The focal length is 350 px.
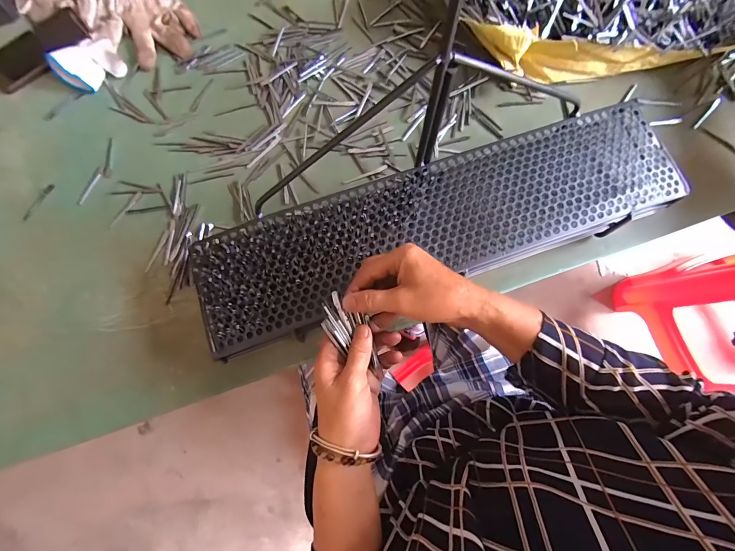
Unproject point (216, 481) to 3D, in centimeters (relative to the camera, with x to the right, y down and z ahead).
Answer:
(-42.9, 58.6, 98.6)

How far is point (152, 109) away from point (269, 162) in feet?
0.689

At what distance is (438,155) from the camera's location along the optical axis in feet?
1.697

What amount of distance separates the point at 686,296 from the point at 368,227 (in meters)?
0.929

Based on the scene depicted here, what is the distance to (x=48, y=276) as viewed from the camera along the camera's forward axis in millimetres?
481

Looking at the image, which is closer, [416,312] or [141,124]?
[416,312]

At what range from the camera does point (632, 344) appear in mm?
1026

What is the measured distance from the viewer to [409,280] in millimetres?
310

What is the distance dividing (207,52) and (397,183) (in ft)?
1.358

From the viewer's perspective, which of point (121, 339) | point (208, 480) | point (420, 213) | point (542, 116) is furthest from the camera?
point (208, 480)

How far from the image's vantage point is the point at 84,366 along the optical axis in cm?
45.3

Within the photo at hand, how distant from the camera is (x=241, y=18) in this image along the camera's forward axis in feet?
1.892

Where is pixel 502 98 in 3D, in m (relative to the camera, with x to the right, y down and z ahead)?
(0.212, -0.279, 0.545)

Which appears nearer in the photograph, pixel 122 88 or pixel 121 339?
pixel 121 339

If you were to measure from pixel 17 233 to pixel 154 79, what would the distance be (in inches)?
12.05

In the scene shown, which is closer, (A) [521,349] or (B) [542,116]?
(A) [521,349]

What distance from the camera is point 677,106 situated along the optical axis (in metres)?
0.533

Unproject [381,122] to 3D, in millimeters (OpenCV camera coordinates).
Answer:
(21, -233, 529)

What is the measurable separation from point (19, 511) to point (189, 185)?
1.214 metres

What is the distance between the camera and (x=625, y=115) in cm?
46.2

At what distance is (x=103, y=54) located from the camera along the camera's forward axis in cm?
54.7

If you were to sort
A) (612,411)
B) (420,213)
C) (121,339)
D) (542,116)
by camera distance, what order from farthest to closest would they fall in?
(542,116), (121,339), (420,213), (612,411)

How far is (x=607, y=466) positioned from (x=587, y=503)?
0.115 feet
